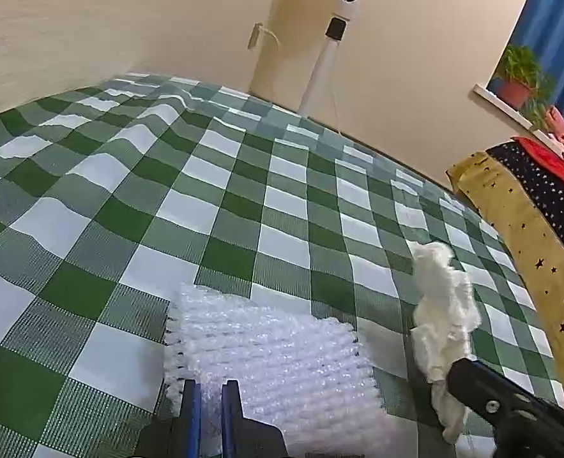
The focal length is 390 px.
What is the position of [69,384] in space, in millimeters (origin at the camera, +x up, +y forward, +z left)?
(-52, 113, 72)

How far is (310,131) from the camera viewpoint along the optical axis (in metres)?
0.40

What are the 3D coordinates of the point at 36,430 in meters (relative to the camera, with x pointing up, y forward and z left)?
(-0.063, 0.094, 0.077)

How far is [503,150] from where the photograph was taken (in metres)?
0.93

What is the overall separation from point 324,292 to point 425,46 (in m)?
1.32

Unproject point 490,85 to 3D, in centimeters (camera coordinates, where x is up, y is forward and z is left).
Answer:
(67.2, 152.0, -95.6)

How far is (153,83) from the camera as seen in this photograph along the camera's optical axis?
1.270ft

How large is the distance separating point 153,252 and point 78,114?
16.2 cm

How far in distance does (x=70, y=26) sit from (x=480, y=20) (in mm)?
1379

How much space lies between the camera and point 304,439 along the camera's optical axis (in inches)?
4.62

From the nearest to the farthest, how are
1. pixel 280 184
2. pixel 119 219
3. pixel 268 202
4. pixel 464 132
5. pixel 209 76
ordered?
pixel 119 219, pixel 268 202, pixel 280 184, pixel 209 76, pixel 464 132

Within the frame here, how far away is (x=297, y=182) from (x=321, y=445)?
0.751 feet

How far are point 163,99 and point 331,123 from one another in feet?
3.79

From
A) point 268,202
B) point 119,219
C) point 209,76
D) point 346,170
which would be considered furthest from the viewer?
point 209,76

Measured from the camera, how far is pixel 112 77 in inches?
15.37

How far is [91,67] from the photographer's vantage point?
13.32 inches

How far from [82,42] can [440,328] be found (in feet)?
1.18

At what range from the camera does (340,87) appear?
1347 mm

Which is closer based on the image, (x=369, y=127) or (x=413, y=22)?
(x=413, y=22)

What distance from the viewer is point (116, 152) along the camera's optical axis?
23.5 centimetres

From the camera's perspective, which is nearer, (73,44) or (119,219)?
(119,219)

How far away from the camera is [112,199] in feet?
0.66

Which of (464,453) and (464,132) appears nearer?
(464,453)
